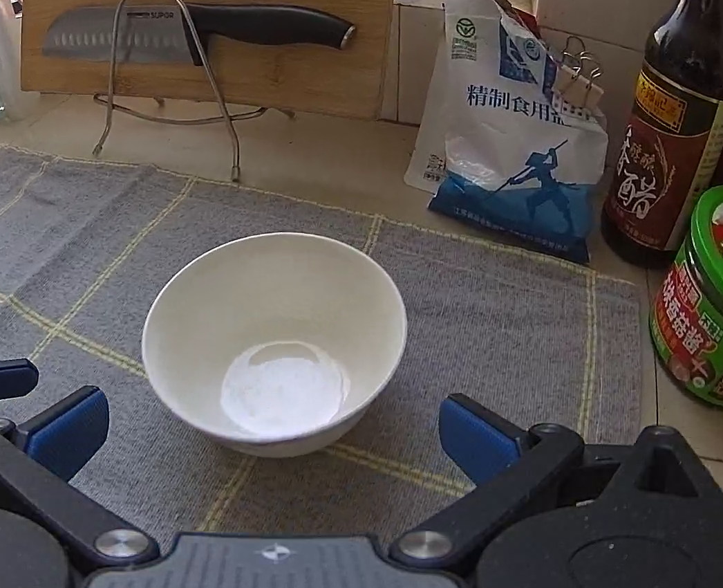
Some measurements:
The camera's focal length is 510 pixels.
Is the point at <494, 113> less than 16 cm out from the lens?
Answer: No.
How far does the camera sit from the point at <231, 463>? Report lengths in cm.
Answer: 22.0 cm.
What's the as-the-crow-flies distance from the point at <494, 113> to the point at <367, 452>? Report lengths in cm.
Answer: 21.6 cm.
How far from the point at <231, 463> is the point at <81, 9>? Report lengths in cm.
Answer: 37.8 cm.
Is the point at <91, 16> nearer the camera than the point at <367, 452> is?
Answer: No.
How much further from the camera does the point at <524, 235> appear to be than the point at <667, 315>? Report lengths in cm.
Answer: 6.1 cm.
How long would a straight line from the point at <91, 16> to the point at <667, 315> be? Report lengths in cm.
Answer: 46.6 cm.
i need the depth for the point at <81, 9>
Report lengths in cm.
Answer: 33.5 cm.
